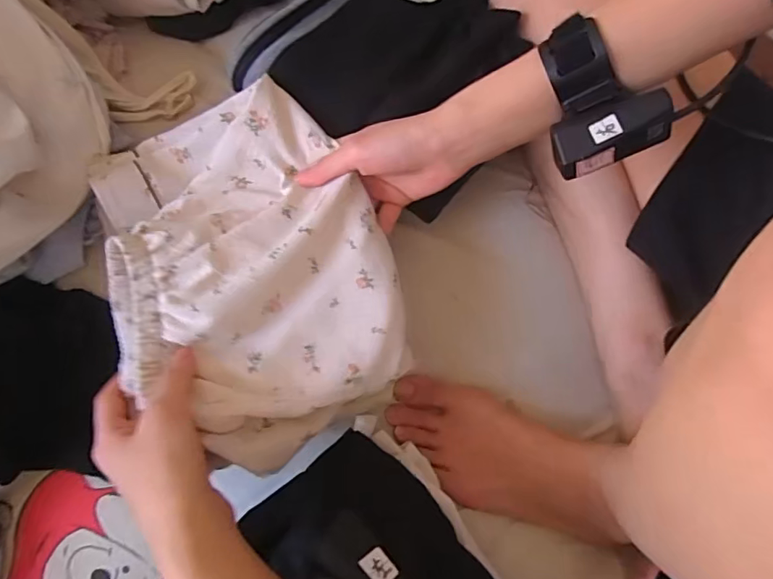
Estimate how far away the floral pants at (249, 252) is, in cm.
37.3
